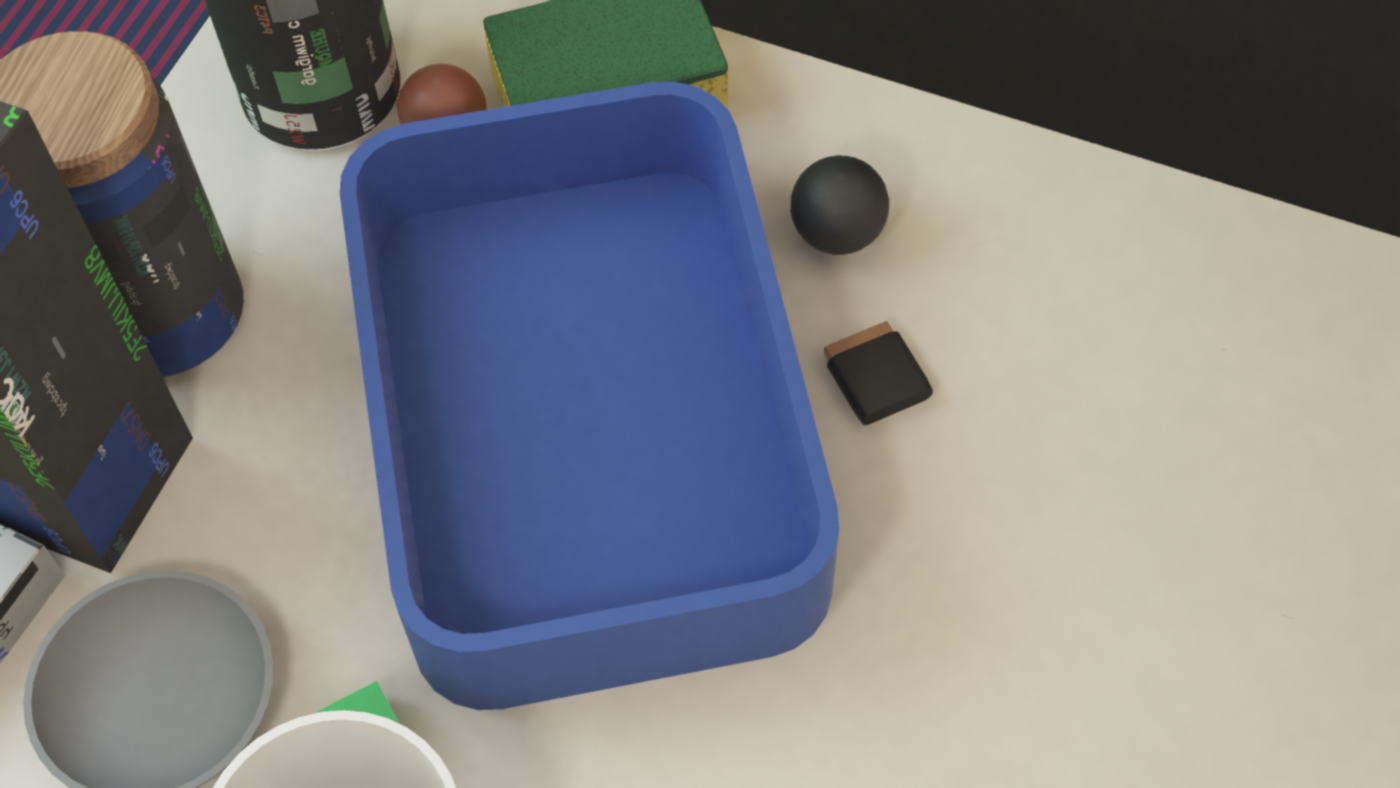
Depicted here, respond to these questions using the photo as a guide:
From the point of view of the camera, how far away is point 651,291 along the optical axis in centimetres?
82.5

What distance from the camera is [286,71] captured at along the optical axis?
32.18 inches

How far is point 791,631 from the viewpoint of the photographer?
728 mm

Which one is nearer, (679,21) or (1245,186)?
(679,21)

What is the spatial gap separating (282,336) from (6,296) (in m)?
0.196

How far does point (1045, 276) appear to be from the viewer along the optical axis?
2.723 ft

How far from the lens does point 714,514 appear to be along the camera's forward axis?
771mm

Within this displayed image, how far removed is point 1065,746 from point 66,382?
0.392 meters

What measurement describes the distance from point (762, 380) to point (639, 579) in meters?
0.104

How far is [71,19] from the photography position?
181.4 cm

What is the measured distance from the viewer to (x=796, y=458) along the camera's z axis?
74.9 centimetres

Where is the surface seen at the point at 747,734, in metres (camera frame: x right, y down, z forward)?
(0.018, 0.129, 0.727)

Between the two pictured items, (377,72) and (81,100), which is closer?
(81,100)

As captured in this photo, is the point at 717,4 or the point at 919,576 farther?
the point at 717,4

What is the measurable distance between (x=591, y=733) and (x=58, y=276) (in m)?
0.257

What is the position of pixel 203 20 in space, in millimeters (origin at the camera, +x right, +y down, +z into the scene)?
(-470, -354, 1811)

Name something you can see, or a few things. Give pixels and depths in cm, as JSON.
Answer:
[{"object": "bowl", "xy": [148, 684], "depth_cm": 73.7}, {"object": "plug", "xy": [877, 373], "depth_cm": 79.5}]

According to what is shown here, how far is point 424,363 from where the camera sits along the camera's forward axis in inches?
31.84
